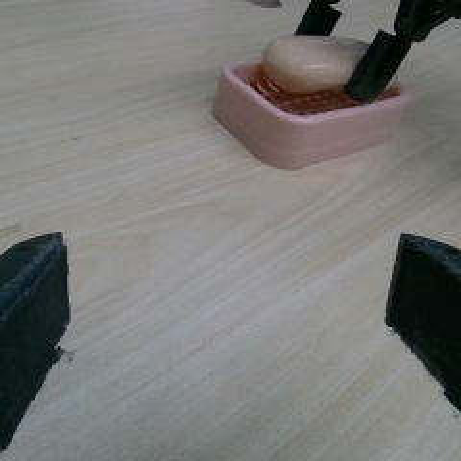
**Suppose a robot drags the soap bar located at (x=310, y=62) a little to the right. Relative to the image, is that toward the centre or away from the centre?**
away from the centre

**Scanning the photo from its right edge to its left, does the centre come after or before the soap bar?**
after

